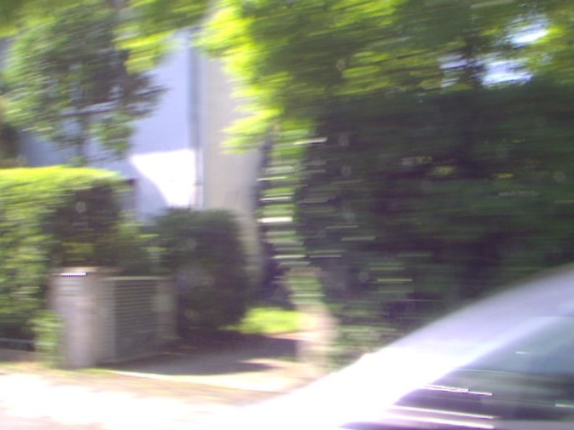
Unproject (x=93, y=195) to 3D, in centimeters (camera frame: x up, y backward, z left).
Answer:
(23, -1034, 240)

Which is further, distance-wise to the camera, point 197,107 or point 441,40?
point 197,107

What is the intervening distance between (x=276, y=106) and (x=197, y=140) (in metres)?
8.22

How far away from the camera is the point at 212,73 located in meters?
17.7

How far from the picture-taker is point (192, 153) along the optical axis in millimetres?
17592

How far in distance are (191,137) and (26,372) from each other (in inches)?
354

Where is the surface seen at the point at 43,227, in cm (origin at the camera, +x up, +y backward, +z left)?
(-15, -1003, 293)

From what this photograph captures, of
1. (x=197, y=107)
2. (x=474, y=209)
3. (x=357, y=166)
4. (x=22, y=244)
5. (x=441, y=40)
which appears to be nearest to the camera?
(x=441, y=40)

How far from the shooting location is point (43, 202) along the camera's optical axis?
10.1 metres

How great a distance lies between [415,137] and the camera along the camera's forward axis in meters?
7.04

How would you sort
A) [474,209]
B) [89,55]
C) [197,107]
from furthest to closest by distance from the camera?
[197,107]
[89,55]
[474,209]

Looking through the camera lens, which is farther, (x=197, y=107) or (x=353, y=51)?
(x=197, y=107)

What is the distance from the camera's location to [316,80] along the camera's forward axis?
7468 millimetres

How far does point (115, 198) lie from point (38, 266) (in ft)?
4.42

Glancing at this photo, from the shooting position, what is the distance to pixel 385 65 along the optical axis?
311 inches

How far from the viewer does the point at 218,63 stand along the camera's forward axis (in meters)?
17.9

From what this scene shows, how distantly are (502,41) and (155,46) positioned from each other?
124 inches

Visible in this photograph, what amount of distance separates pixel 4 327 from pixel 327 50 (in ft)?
18.6

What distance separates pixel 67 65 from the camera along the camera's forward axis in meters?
12.3

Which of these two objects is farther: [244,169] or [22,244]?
[244,169]

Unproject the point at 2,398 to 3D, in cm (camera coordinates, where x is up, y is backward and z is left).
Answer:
(-173, -811, 278)

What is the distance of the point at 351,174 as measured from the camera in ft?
24.5

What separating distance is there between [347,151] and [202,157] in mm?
10235
